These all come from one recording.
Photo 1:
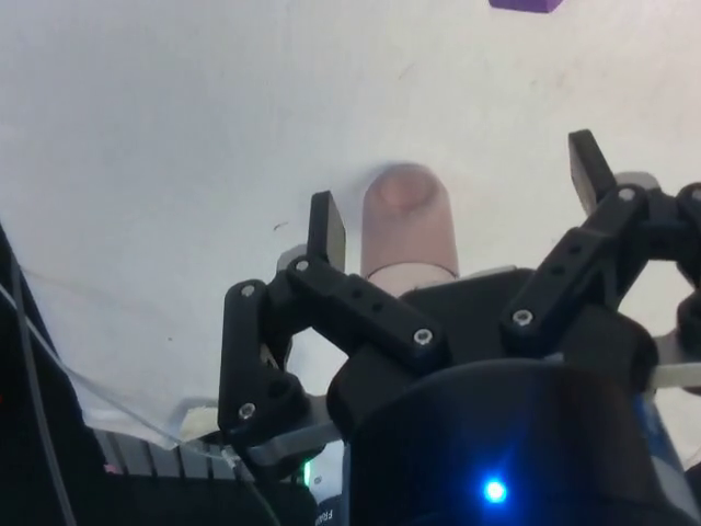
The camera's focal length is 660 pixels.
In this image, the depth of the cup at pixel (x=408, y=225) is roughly 44.2 centimeters.
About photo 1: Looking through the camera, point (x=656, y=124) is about 45.2 centimeters away.
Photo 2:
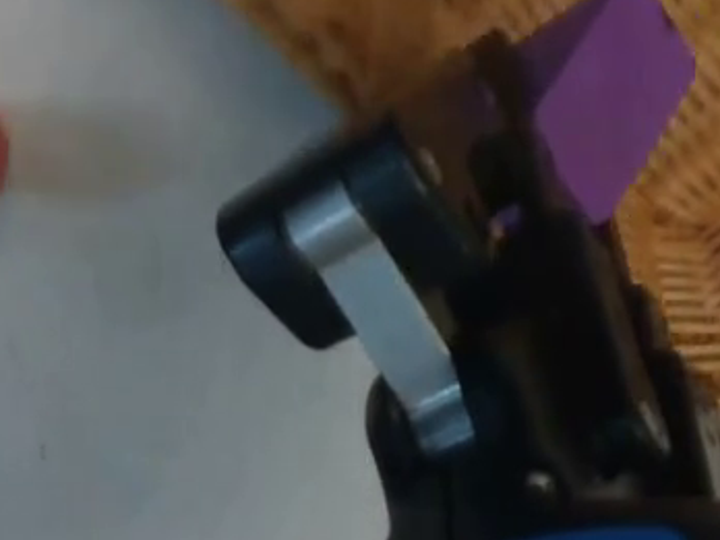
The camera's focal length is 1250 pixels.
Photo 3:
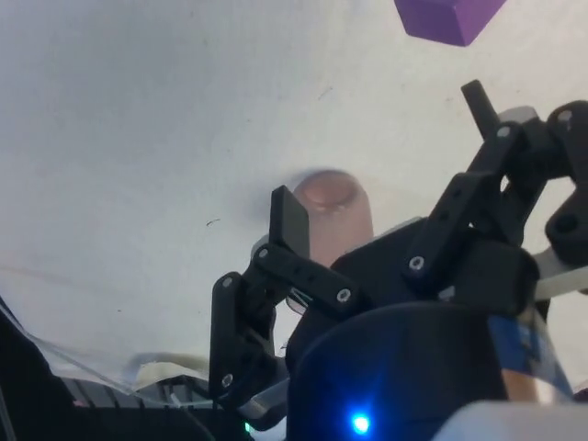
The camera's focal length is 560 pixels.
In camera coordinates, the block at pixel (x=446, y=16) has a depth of 28.8 centimeters.
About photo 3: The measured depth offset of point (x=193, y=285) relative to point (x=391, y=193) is 12.7 centimeters.
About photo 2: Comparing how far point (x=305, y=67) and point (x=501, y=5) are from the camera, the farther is point (x=501, y=5).
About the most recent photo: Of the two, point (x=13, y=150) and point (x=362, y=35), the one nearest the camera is point (x=362, y=35).
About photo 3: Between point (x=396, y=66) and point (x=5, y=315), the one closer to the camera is point (x=396, y=66).
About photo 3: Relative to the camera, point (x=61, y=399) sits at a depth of 90.7 centimeters.
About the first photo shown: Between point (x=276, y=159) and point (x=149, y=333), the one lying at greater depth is point (x=149, y=333).
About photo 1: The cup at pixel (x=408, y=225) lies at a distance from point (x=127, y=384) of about 45.1 centimeters.
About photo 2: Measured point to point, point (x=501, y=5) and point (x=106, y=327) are 16.2 centimeters apart.
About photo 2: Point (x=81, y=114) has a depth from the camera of 36.4 centimeters.
